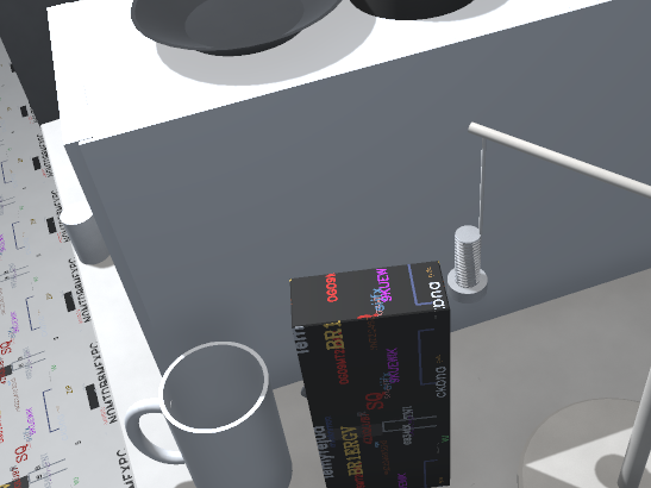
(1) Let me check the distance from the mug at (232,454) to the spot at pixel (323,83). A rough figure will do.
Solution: 24 centimetres
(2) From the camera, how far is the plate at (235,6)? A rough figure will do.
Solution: 54 centimetres
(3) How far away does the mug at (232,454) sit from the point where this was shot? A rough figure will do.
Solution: 52 centimetres
